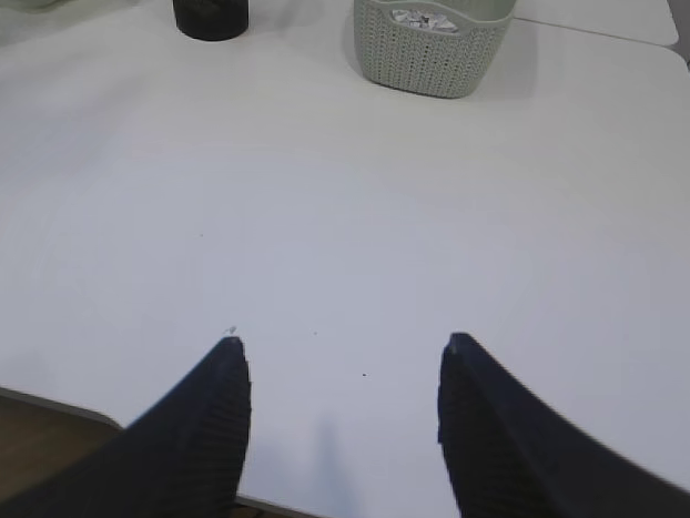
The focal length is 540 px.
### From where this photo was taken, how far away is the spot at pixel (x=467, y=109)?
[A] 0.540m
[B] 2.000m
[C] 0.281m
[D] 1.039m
[A]

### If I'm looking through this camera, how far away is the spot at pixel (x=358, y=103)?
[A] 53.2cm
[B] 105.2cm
[A]

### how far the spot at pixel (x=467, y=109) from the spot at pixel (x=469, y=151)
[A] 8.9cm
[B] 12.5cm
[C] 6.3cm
[C]

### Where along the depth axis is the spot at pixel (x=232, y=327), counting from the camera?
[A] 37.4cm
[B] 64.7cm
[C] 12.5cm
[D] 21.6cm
[A]

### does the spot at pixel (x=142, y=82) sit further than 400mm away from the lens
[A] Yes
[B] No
[A]

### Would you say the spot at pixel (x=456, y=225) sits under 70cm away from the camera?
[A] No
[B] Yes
[B]

